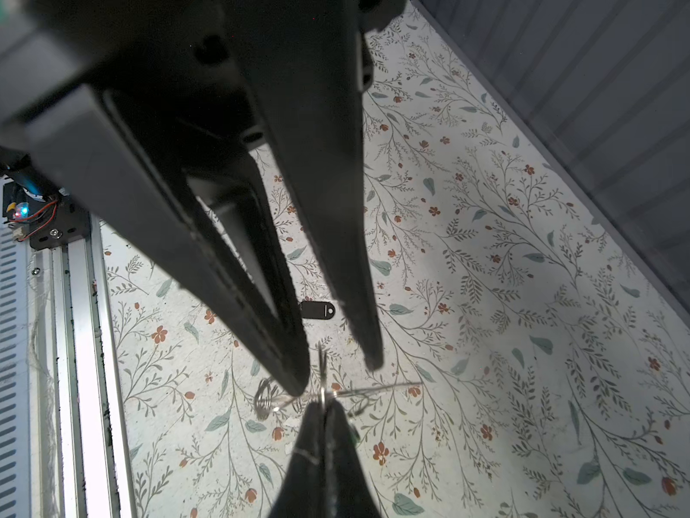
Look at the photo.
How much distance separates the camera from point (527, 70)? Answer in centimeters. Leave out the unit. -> 54.4
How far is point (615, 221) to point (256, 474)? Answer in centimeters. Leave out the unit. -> 63.1
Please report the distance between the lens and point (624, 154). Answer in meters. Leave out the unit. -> 0.464
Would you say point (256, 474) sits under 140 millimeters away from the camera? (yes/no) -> No.
